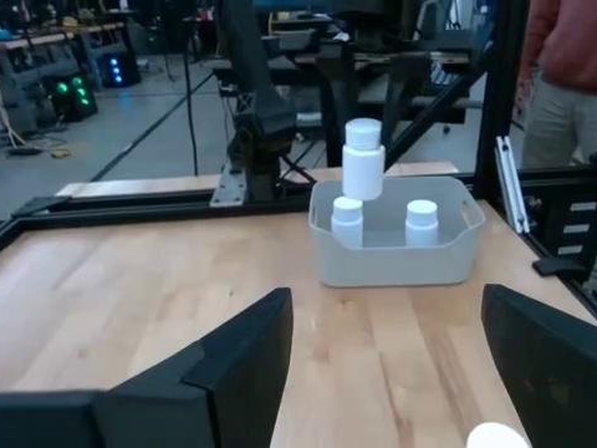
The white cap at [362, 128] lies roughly 27.4 centimetres from the fingertips.
